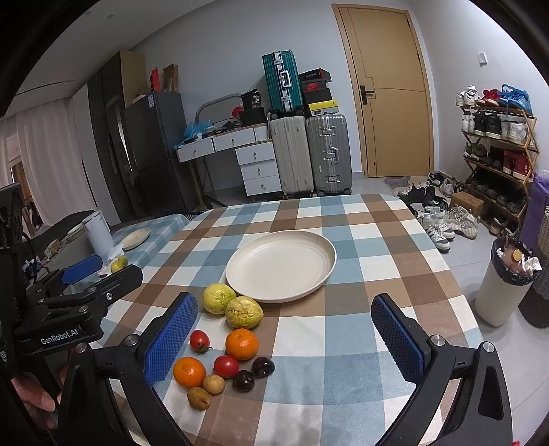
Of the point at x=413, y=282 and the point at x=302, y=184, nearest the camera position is the point at x=413, y=282.
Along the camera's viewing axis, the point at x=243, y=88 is 2.1 metres out.
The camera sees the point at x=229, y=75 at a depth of 2.0 metres.
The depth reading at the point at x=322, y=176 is 2.2 metres.
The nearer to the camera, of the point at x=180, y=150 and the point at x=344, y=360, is the point at x=344, y=360.
